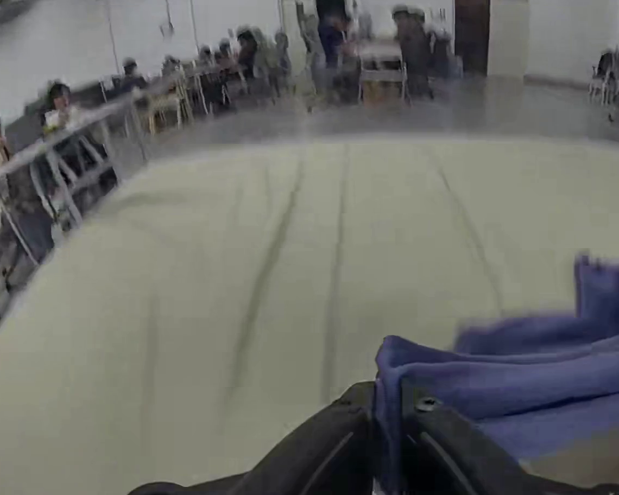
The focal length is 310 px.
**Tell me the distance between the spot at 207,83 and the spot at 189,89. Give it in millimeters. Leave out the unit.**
443

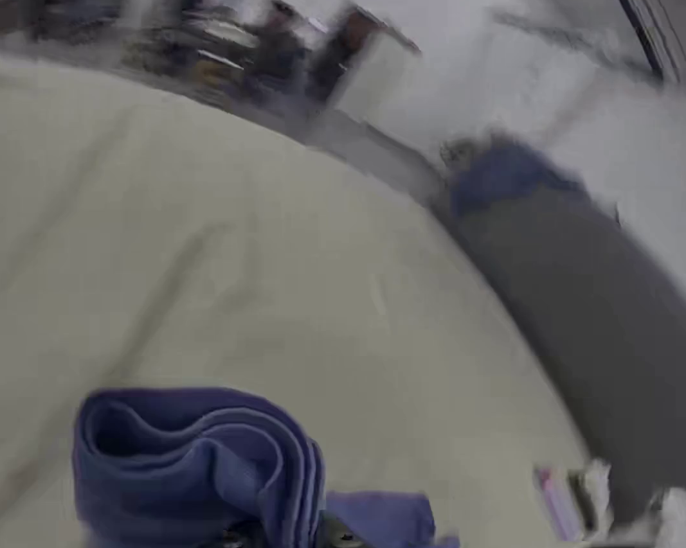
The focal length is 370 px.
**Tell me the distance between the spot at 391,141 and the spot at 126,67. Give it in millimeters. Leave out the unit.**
5814

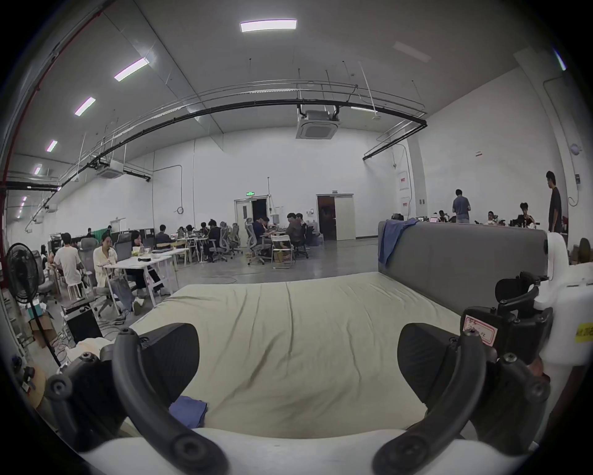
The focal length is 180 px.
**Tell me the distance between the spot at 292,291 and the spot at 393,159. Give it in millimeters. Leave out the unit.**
9017

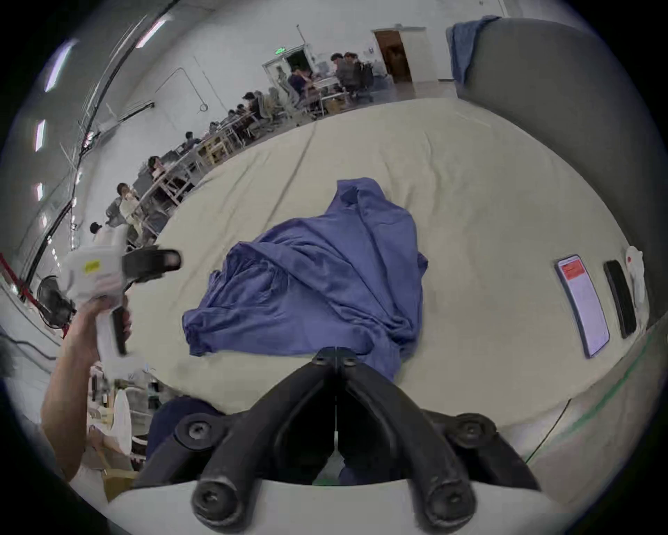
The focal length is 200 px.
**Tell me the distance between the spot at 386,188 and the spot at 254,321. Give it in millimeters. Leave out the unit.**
371

